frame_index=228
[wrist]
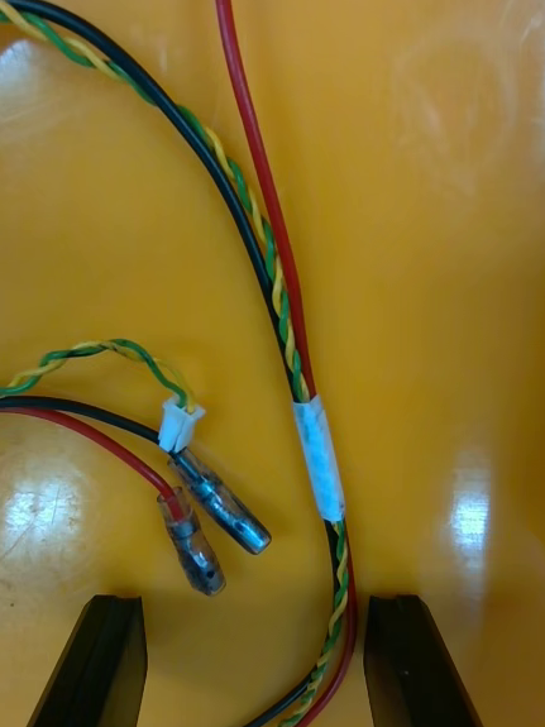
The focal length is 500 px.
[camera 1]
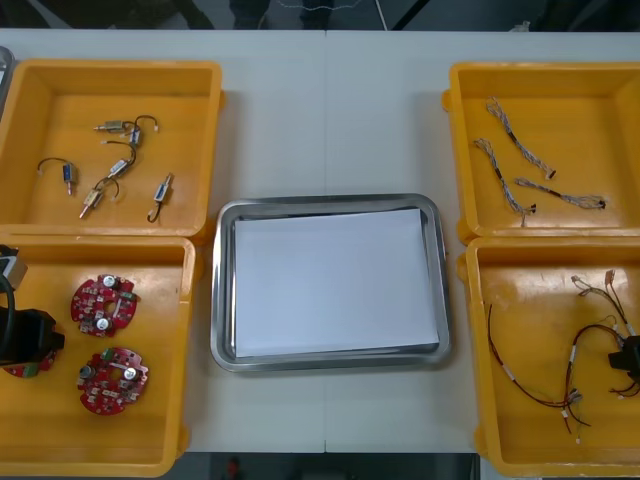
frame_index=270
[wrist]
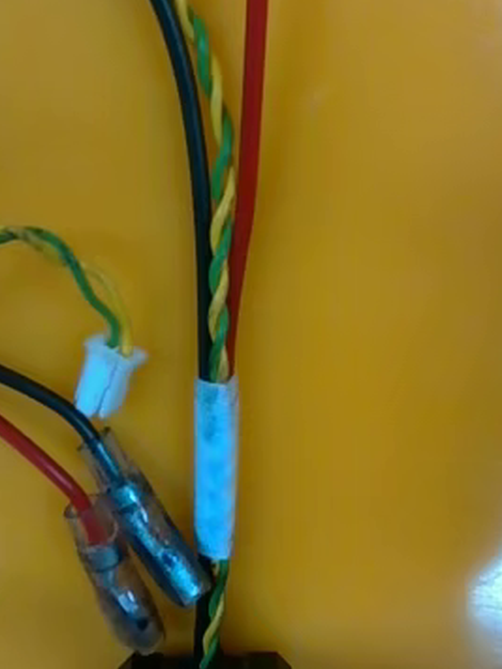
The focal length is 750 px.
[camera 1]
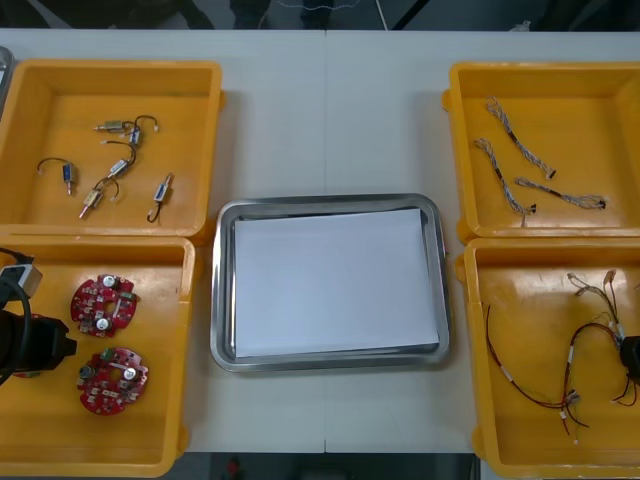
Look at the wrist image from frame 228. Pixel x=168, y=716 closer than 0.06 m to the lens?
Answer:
no
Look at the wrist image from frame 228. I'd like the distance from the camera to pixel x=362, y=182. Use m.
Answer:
Maybe 0.075 m.
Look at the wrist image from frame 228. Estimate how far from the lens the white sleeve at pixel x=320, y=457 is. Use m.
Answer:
0.085 m.
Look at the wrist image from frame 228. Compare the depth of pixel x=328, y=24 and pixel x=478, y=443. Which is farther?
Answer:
Pixel x=478, y=443, it's more distant.
